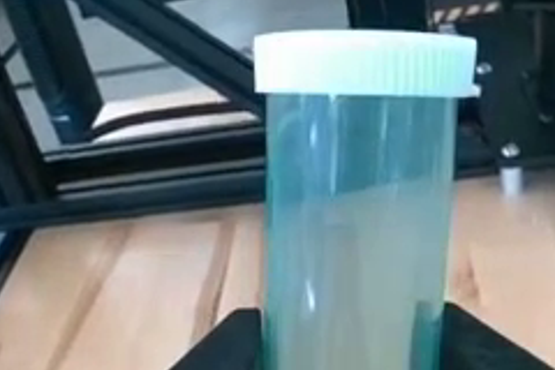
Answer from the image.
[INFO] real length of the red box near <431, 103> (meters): Not in view.
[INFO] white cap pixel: <366, 65>
